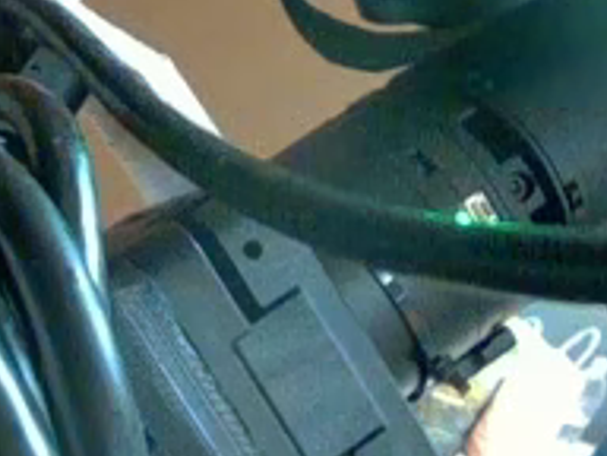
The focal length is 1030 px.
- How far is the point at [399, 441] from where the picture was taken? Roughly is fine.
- 17 centimetres.
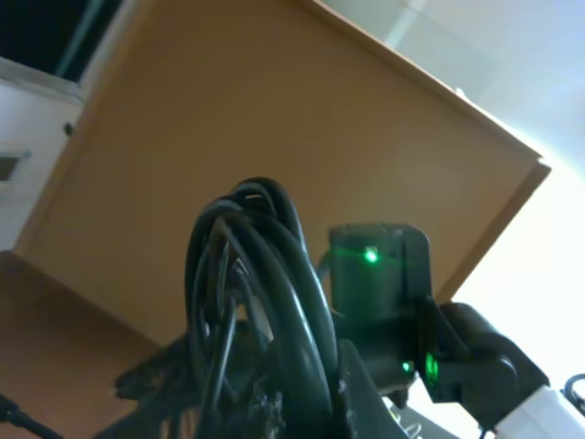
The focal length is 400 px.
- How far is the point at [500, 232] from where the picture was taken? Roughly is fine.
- 78 centimetres.
